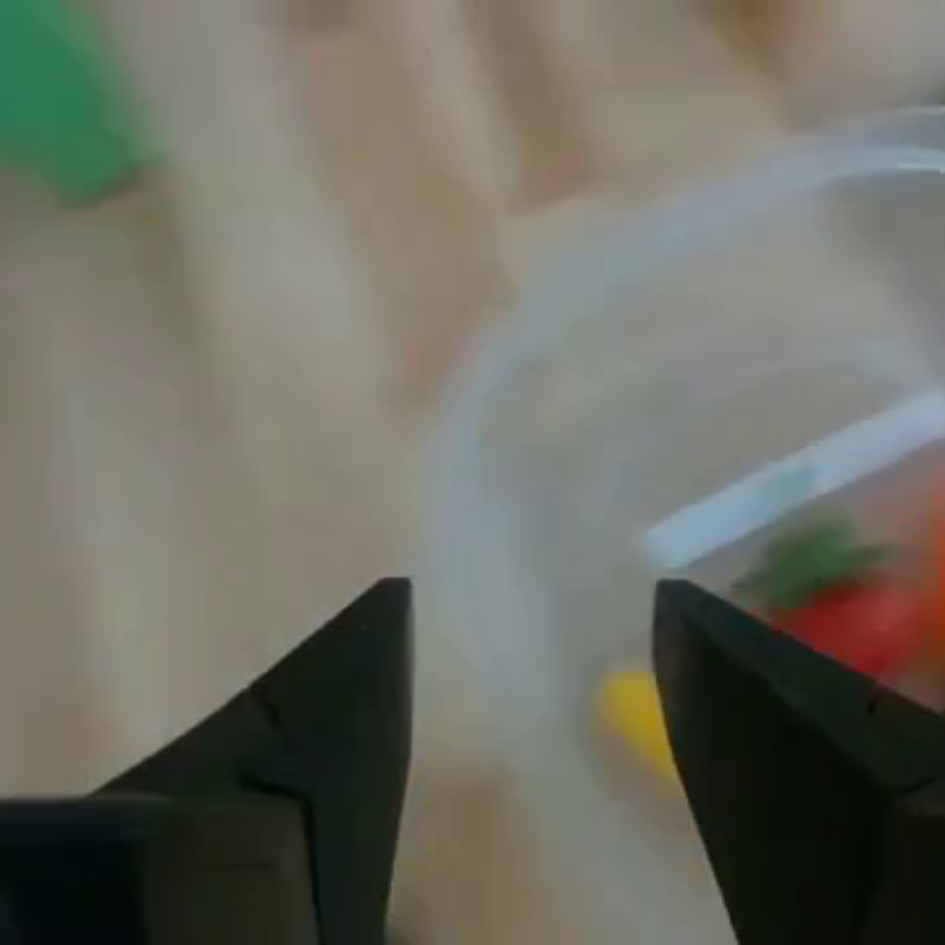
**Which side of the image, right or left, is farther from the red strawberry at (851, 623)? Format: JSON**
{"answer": "left"}

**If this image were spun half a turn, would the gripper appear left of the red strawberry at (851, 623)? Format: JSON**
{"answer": "no"}

